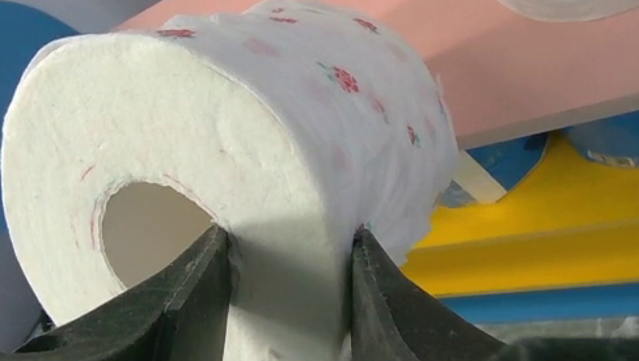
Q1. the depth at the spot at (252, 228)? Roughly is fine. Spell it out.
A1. Thirteen centimetres

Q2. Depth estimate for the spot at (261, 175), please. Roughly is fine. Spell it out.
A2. Thirteen centimetres

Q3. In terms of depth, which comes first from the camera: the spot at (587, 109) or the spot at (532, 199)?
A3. The spot at (587, 109)

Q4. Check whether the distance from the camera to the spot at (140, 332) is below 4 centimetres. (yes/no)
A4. No

